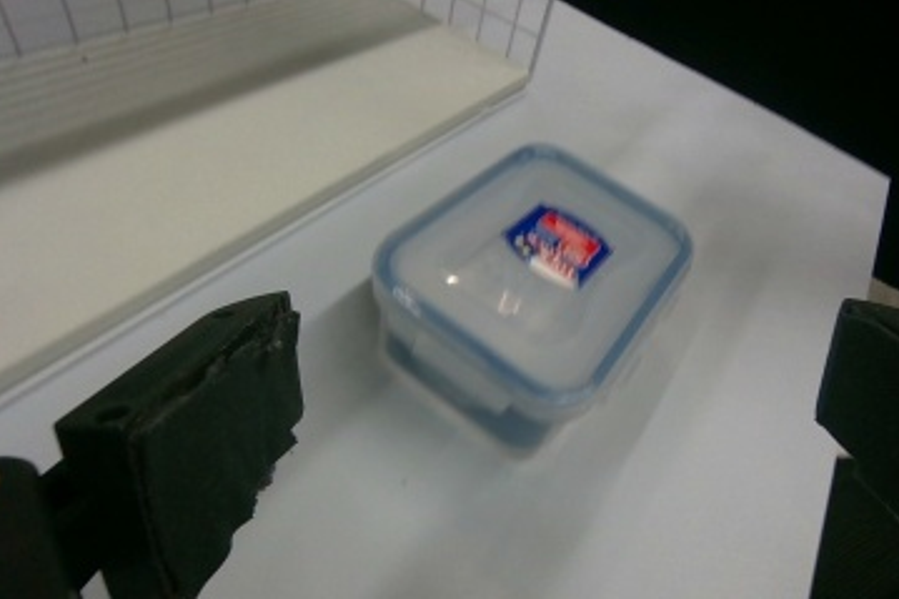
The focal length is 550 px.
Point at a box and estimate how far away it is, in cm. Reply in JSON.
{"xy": [537, 281], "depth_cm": 19.7}
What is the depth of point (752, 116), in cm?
45.5
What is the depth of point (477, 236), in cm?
20.5
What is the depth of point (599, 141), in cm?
36.7
